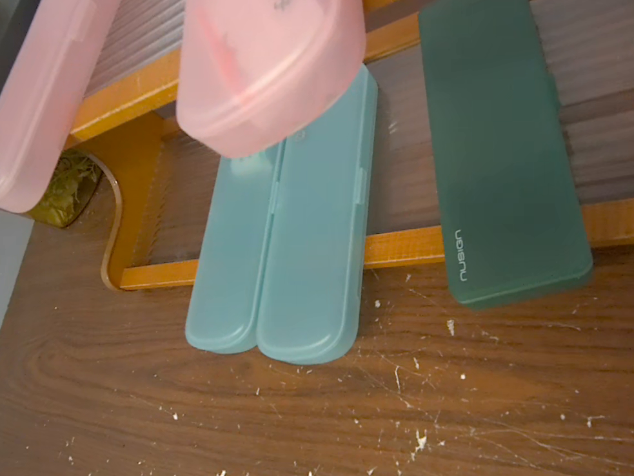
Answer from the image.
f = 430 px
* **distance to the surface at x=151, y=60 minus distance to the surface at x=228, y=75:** 4 in
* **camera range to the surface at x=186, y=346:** 16 in
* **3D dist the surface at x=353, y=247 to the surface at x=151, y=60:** 6 in
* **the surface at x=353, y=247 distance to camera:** 11 in
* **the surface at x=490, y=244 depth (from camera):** 8 in
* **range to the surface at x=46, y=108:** 11 in
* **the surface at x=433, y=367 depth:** 10 in
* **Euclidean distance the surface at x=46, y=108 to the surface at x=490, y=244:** 10 in
